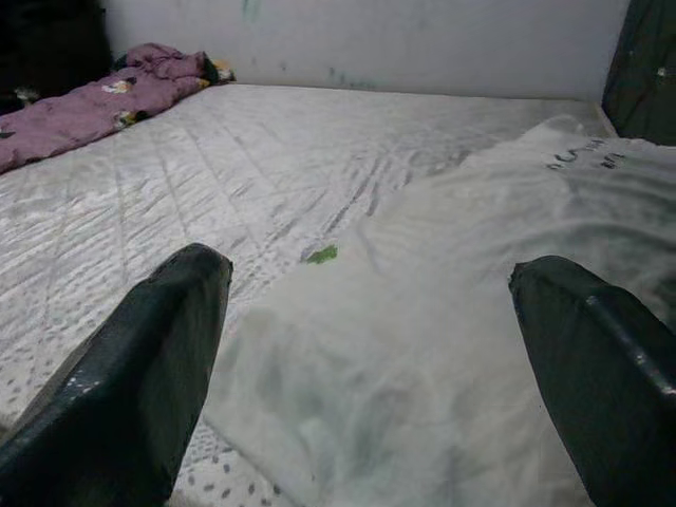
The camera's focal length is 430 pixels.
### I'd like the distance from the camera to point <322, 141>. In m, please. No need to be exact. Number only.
1.06

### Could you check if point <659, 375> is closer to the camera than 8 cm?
Yes

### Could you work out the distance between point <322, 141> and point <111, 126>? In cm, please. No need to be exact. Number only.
61

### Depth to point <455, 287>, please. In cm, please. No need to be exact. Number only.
34

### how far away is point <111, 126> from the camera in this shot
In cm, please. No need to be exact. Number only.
119

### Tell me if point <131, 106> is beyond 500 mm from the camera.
Yes

